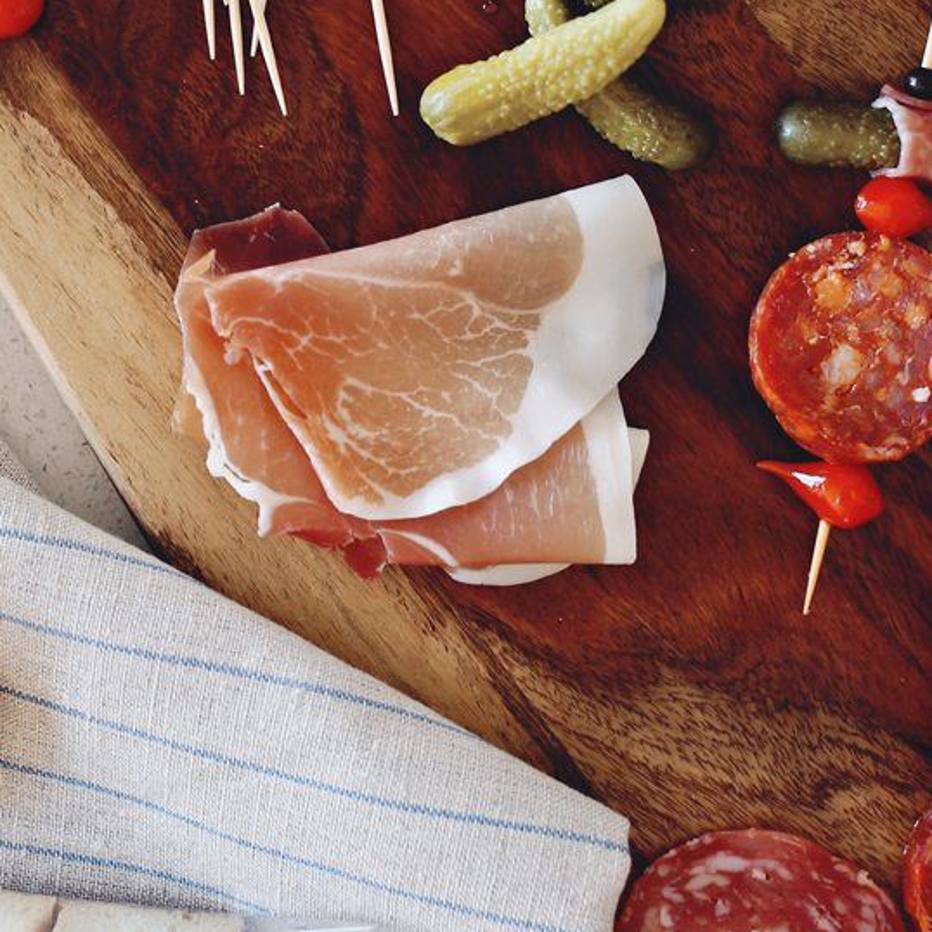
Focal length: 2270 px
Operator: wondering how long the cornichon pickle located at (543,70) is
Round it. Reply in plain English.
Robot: Maybe 2 inches.
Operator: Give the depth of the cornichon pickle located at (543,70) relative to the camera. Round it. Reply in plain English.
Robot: Close to 15 inches.
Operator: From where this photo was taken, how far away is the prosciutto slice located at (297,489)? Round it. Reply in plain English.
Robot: 16 inches, roughly.
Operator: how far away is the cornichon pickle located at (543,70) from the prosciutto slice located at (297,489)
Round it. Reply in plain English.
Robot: They're about 3 inches apart.
